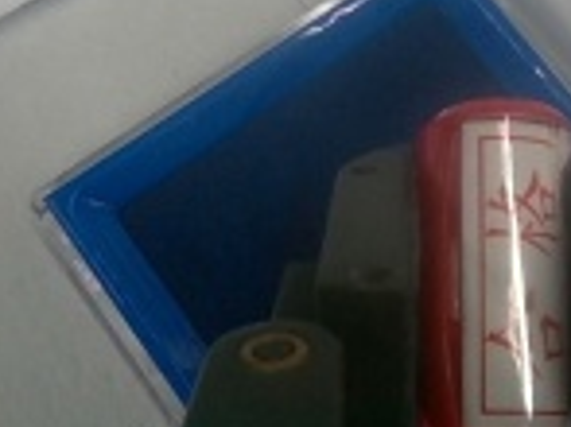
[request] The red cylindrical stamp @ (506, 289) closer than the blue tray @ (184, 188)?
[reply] Yes.
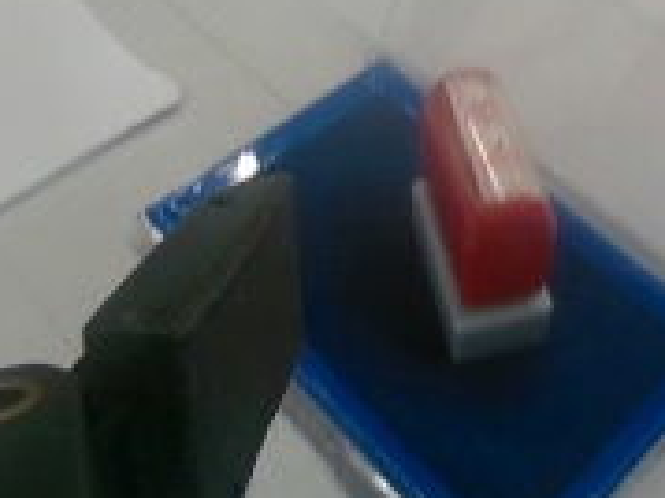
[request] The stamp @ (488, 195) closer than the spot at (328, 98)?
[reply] Yes.
